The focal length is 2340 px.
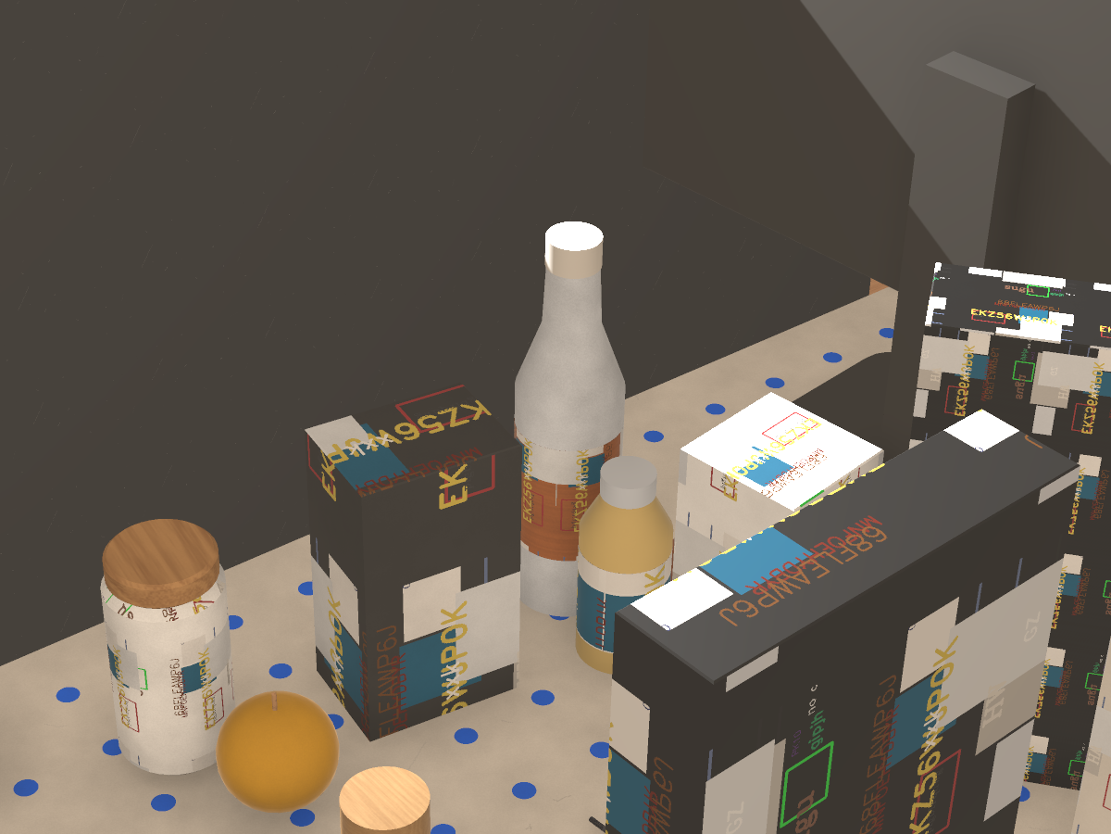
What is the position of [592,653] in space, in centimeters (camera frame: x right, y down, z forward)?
(2.1, 13.0, 128.1)

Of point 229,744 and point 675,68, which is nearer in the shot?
point 229,744

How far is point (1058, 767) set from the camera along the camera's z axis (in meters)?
1.209

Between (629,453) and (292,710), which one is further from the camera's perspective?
(629,453)

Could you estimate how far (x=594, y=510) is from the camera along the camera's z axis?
1244 mm

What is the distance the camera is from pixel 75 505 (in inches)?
58.88

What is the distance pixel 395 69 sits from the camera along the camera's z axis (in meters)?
1.491

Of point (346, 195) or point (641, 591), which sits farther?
point (346, 195)

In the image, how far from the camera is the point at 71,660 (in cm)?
128.4

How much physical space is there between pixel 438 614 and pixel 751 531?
18.5 centimetres

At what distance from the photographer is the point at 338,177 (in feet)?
4.932

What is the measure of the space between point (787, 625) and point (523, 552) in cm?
47.3

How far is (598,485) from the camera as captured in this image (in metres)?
1.276

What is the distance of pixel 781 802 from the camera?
896mm

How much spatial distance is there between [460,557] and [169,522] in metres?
0.148

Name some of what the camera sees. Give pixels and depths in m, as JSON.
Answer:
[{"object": "box", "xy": [415, 558], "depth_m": 1.182}]

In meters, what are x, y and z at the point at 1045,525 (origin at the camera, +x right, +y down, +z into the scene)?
(0.197, 0.044, 0.940)

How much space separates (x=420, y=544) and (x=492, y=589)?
61 millimetres
